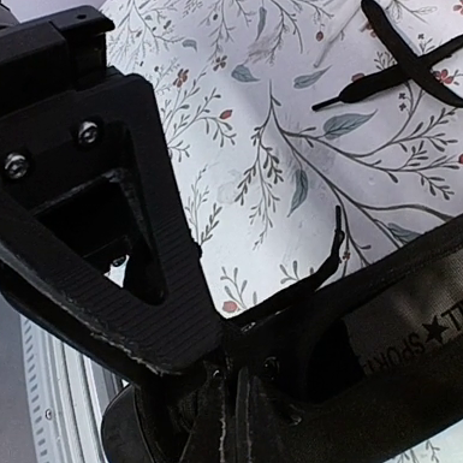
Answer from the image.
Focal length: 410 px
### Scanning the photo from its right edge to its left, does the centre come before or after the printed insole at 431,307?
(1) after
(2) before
(1) after

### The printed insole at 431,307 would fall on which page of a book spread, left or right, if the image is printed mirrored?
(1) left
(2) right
(1) left

